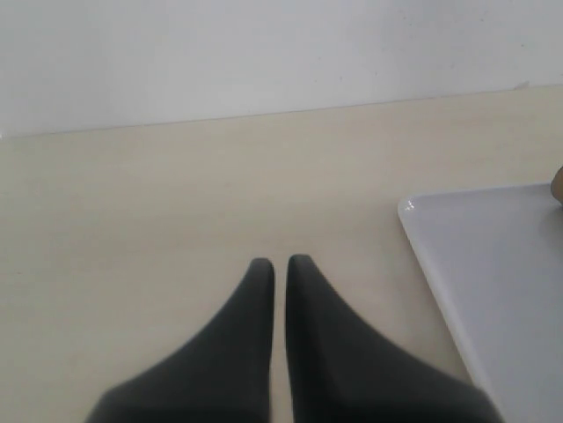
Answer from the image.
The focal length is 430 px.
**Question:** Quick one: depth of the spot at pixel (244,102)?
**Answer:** 645 mm

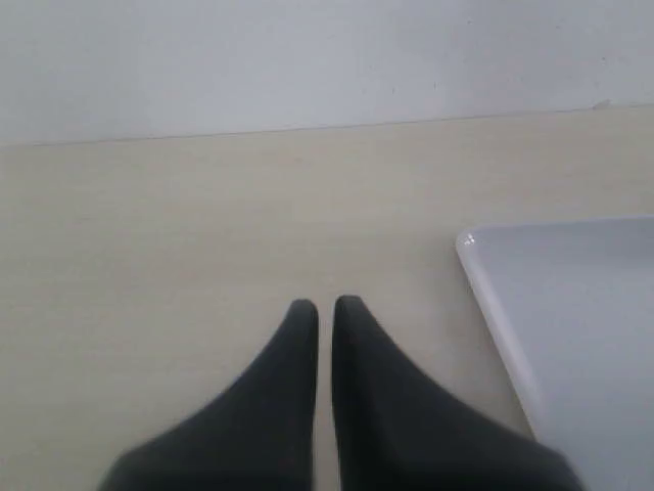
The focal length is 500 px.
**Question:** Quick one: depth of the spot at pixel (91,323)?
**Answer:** 388 mm

